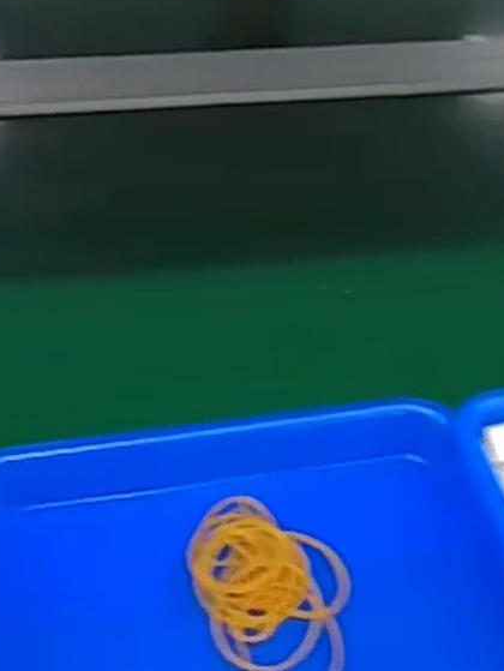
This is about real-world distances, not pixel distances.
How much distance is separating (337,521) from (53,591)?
0.427 ft

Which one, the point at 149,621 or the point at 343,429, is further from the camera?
the point at 343,429

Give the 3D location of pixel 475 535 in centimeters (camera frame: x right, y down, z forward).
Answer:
(9.9, 8.9, 40.0)

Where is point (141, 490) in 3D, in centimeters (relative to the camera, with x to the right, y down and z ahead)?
(-5.3, 7.4, 43.5)

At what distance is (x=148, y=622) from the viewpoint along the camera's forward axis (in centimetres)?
39.0

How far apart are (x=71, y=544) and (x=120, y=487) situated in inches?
1.45

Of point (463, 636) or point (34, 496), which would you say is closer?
point (463, 636)

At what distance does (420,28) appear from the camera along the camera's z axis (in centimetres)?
161.1

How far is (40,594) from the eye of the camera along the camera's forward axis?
1.278 ft

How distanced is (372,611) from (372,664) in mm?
22

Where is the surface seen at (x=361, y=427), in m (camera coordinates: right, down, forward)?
(0.055, 0.046, 0.448)

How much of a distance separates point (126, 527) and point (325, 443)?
4.08 inches

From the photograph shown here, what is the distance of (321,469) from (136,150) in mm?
932

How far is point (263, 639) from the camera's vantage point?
382mm

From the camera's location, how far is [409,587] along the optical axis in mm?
395

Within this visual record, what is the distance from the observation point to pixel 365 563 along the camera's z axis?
407 mm

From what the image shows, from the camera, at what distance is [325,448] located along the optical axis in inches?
17.55

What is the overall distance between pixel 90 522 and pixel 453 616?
0.544ft

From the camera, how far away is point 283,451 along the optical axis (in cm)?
44.6

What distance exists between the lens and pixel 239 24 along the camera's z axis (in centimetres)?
159.5
